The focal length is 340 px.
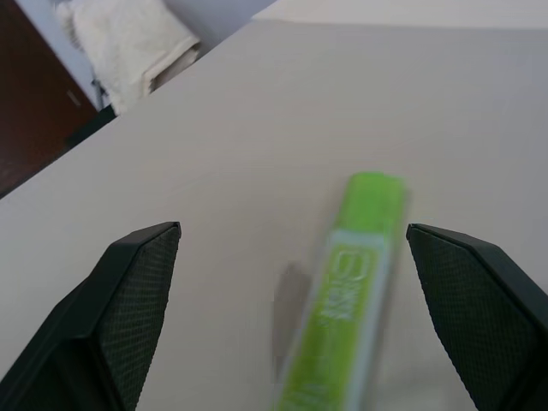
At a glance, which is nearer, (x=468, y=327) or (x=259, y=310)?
(x=468, y=327)

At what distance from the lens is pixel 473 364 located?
0.071 metres

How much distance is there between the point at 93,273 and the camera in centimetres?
6.7

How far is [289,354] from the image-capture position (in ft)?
0.394

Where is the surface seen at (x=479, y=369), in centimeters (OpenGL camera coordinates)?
(4.3, -3.4, -6.9)

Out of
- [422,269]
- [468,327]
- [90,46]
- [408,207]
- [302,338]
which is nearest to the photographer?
[468,327]

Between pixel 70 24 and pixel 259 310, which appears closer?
pixel 259 310

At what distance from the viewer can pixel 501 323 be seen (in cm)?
6.4

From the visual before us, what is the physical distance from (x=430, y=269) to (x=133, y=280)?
0.075 meters

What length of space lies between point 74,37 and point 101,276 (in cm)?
114.4

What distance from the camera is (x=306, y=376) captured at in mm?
113

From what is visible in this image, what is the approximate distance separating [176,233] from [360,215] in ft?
0.269

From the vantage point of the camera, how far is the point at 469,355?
0.237 feet

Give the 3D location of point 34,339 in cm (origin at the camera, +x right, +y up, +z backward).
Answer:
(-4.1, -2.2, -5.7)

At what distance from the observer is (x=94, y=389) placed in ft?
0.198

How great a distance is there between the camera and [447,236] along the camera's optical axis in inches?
3.27
